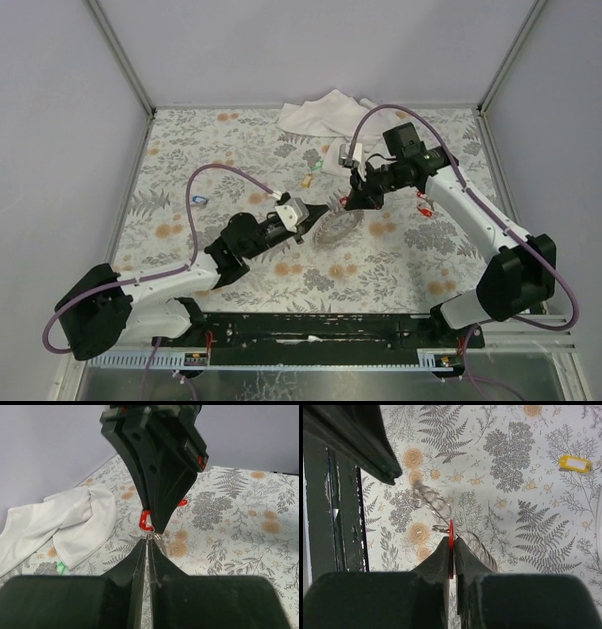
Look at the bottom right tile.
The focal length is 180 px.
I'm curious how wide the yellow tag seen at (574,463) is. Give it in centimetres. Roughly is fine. 2 centimeters
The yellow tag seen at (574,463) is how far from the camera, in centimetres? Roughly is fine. 31 centimeters
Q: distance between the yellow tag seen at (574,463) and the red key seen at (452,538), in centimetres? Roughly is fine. 30 centimeters
